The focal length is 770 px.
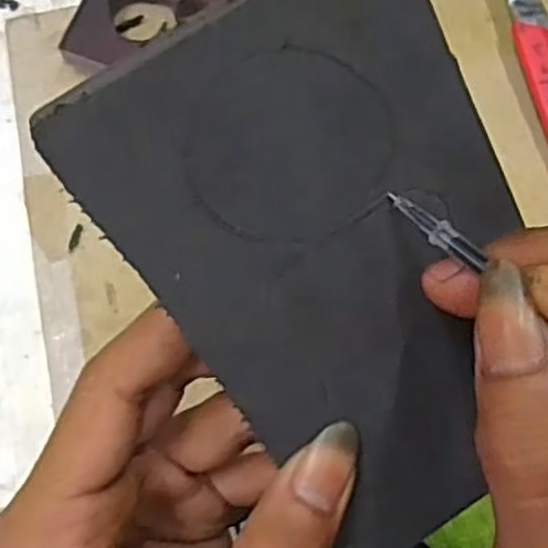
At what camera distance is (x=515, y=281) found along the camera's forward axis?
0.146 metres

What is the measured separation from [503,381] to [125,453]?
0.095 metres

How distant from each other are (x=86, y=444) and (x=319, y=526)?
59mm

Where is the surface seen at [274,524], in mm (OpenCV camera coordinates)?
(0, 58, 181)

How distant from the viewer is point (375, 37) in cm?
15.1

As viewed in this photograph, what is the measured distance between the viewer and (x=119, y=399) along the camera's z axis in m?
0.189

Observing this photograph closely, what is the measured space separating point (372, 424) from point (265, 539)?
0.125 ft

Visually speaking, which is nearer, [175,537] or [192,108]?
[192,108]

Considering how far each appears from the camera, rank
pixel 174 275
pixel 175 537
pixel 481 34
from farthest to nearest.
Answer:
pixel 481 34
pixel 175 537
pixel 174 275

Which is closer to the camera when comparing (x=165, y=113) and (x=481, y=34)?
(x=165, y=113)

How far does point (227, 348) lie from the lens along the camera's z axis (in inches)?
6.83

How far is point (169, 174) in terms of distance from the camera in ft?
0.501

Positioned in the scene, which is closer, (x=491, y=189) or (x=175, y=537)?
(x=491, y=189)

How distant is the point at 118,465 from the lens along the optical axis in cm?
19.0

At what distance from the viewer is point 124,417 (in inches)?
7.48

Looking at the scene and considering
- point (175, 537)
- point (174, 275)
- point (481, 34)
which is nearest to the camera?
point (174, 275)

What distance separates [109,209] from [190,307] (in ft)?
0.091

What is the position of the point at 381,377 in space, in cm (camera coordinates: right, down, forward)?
(2.7, 2.5, 18.7)

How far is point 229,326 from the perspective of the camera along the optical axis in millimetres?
171

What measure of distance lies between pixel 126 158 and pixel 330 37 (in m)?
0.046

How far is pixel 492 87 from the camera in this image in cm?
44.7

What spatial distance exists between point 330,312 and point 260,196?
0.111 feet

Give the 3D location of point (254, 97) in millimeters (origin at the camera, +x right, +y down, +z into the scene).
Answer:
(-4, -35, 151)
